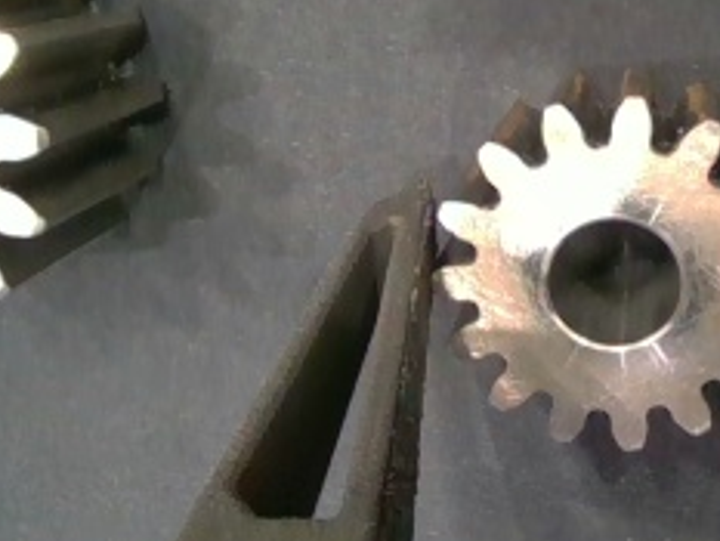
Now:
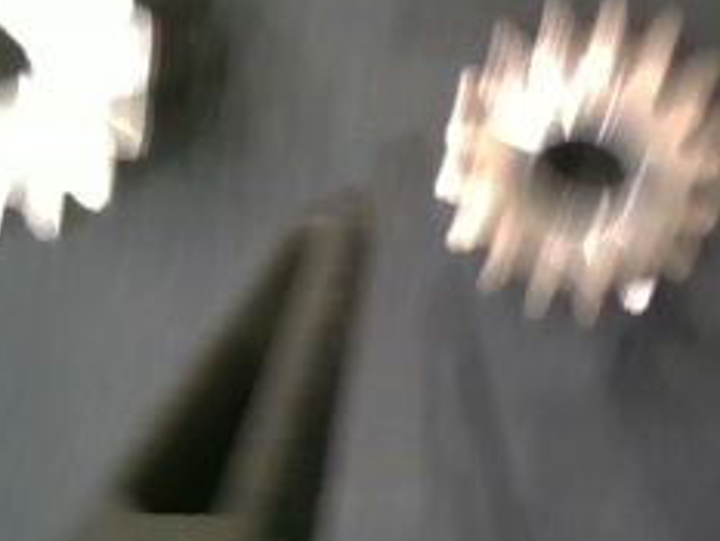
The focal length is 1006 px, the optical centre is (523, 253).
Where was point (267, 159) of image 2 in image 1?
[225, 223]
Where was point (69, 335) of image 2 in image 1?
[8, 419]
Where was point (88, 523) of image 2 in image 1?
on the gripper
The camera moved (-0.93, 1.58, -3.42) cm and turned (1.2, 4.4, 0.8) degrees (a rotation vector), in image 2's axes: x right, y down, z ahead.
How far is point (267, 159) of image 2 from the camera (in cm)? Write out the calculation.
Same point in image 1: (225, 223)
Lens distortion: small
With the camera's turn undone = (225, 223) rotated by (-1.2, -4.4, -0.8) degrees = (139, 248)
Shift in x = 139 - 267 = -128 px
Pixels from centre = 139 - 523 = -384 px
Depth = (focal length * move right - pixels from centre * move ahead) / shift = (1006 * (-0.93) - (-384) * (-3.42)) / (-128) = (-935.58 - 1313.28) / (-128) = -2248.86 / (-128) = 17.6 cm
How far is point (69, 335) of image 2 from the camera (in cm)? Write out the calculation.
Same point in image 1: (8, 419)
Lens distortion: small
With the camera's turn undone = (8, 419) rotated by (-1.2, -4.4, -0.8) degrees = (-93, 457)
Shift in x = -93 - 69 = -162 px
Pixels from centre = -93 - 523 = -616 px
Depth = (focal length * move right - pixels from centre * move ahead) / shift = (1006 * (-0.93) - (-616) * (-3.42)) / (-162) = (-935.58 - 2106.72) / (-162) = -3042.3 / (-162) = 18.8 cm
